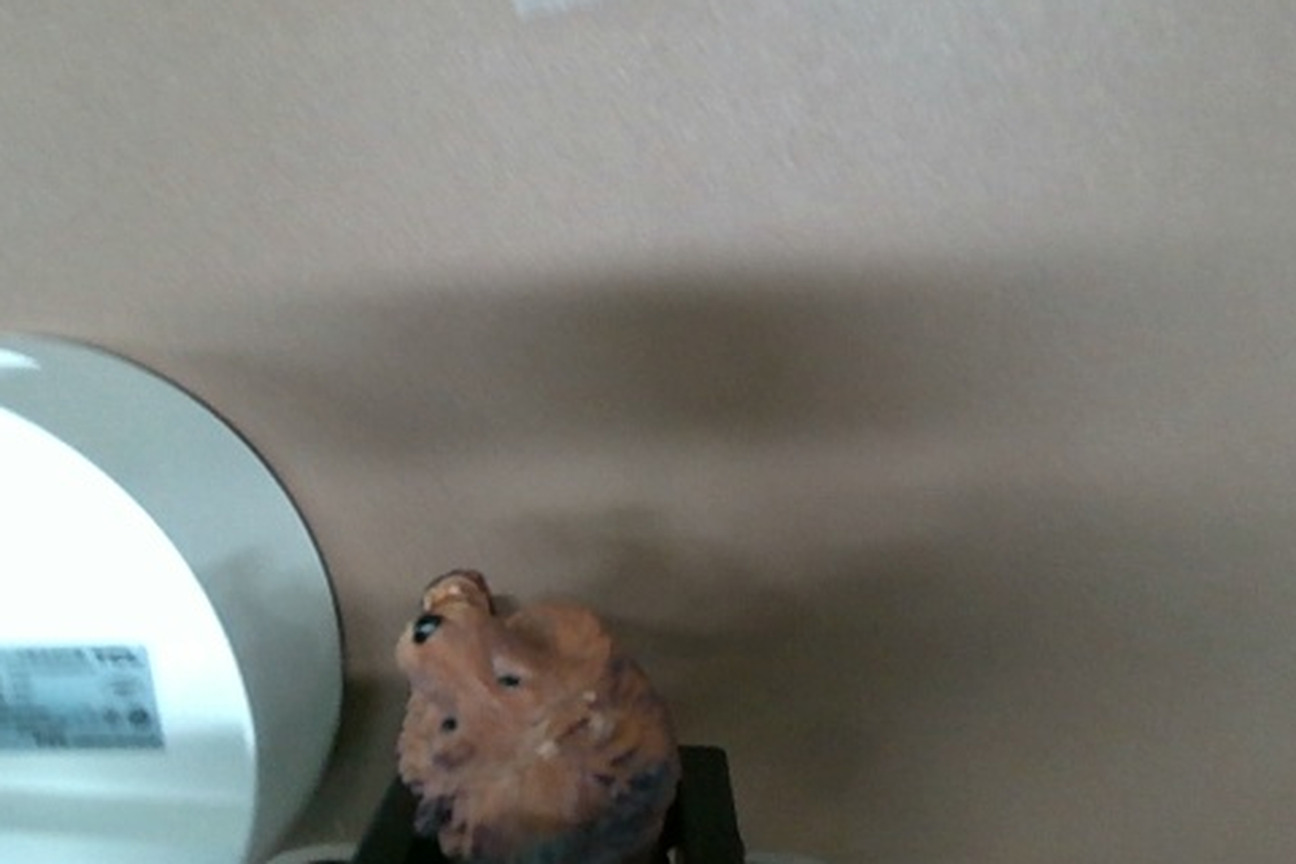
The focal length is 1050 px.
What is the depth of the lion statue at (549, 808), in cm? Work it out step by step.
Actual size ≈ 3.1 cm
Edge pixels: (417, 808), (670, 808)
Size in the image = 670 - 417 = 253 px
Depth = focal length · actual size / size in the image = 1050 · 3.1 / 253 = 12.9 cm
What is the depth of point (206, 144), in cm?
18.0
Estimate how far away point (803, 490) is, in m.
0.183
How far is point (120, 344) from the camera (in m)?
0.189
